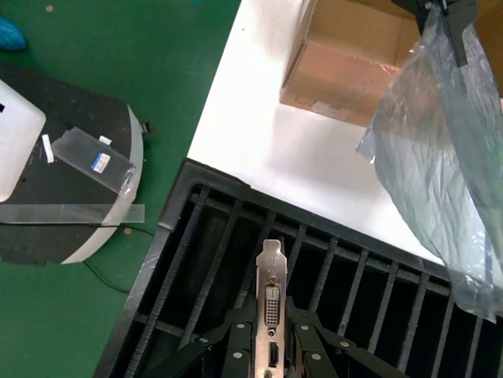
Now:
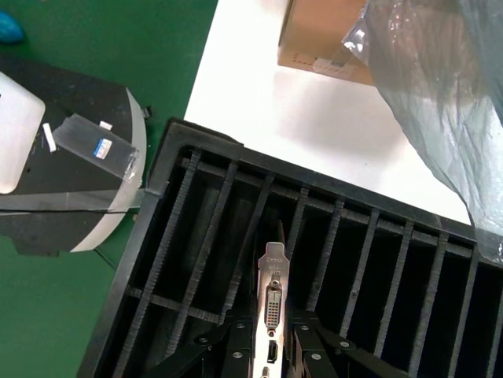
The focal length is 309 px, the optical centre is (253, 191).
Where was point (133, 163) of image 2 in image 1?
[130, 179]
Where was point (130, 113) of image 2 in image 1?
[130, 129]
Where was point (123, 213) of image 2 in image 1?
[115, 227]
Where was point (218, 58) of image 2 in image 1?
[224, 94]
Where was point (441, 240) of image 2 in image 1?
[423, 279]
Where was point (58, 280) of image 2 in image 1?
[43, 291]
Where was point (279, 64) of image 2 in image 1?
[281, 102]
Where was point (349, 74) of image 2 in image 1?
[345, 116]
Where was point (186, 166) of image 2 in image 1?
[195, 201]
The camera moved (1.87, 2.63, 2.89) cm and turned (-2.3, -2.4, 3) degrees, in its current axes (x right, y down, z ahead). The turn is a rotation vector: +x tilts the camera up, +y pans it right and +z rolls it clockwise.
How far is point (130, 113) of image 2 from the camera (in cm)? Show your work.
Match in image 1: (130, 129)
Lens distortion: small
With the camera's turn undone = (130, 129) rotated by (2.3, 2.4, -3) degrees = (140, 123)
Disparity in x = 140 - 130 = 10 px
Pixels from centre = 140 - 253 = -113 px
Depth = (focal length × move right - pixels from centre × move ahead) / disparity = (309 × 1.87 - (-113) × 2.89) / 10 = (577.83 - (-326.57)) / 10 = 904.4 / 10 = 90.4 cm
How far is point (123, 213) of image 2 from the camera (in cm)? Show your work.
Match in image 1: (115, 227)
Lens distortion: small
With the camera's turn undone = (115, 227) rotated by (2.3, 2.4, -3) degrees = (132, 221)
Disparity in x = 132 - 123 = 9 px, too small to triangulate
Estimated depth ≈ 96.7 cm
